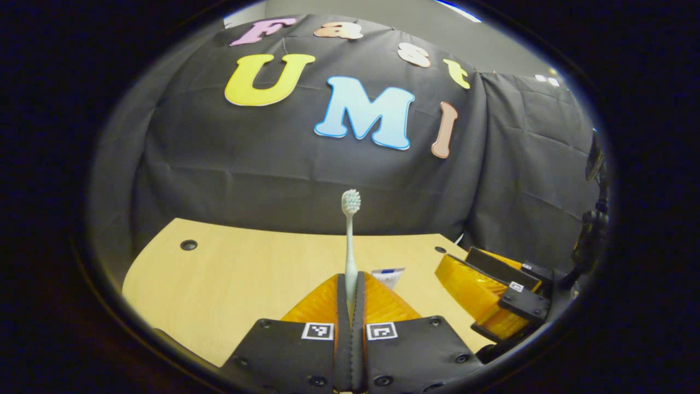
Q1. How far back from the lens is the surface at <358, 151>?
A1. 715 mm

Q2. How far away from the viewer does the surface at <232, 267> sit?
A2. 350 mm

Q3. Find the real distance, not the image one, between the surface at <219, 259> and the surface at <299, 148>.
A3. 525 mm

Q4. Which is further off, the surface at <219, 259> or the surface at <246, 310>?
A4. The surface at <219, 259>

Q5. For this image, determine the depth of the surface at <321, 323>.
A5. 64 mm

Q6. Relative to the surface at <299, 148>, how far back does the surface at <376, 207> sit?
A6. 174 mm

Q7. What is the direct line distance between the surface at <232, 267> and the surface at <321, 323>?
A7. 429 mm

